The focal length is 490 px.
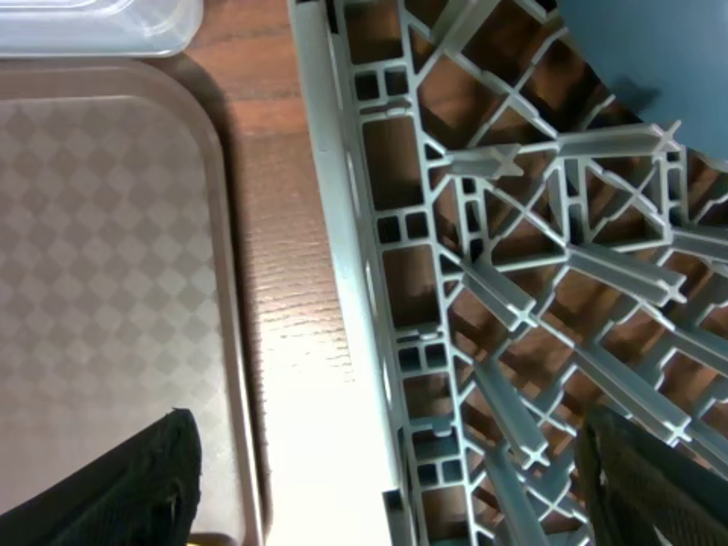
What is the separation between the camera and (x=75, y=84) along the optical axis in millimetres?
236

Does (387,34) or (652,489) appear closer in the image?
(652,489)

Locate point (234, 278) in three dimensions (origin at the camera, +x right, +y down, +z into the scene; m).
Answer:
(-0.067, 0.003, 0.256)

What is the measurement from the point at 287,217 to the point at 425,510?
181mm

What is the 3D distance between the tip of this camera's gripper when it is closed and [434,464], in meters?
0.18

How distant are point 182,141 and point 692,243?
9.78 inches

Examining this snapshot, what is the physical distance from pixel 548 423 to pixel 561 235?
109 millimetres

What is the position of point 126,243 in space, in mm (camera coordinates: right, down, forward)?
(-120, -15, 252)

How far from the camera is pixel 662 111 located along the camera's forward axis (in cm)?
17.1

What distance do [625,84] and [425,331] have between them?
13.9 cm

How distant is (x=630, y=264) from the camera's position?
188 mm

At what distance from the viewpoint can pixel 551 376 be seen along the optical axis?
0.27 m

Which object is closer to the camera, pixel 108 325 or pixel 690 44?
pixel 690 44

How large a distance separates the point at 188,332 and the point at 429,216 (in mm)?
140

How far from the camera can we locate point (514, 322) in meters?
0.17

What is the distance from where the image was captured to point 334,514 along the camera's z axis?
0.29 metres

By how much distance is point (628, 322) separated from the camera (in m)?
0.26

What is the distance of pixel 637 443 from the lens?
2.94 inches

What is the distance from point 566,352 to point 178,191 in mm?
220

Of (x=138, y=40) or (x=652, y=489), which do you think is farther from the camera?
(x=138, y=40)

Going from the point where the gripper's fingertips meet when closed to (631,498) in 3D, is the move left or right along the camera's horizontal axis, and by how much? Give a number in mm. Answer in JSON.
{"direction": "right", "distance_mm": 39}

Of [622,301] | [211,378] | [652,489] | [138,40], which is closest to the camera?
[652,489]

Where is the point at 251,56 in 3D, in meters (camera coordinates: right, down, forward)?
(-0.054, -0.103, 0.236)

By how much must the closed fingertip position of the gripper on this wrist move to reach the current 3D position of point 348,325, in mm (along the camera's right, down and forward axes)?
(-8, -18, 62)

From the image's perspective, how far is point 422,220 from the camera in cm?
24.0

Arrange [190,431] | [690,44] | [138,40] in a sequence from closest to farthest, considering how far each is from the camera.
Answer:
[190,431] < [690,44] < [138,40]

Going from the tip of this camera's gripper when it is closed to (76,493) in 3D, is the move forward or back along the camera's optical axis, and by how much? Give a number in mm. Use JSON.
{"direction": "back", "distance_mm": 31}
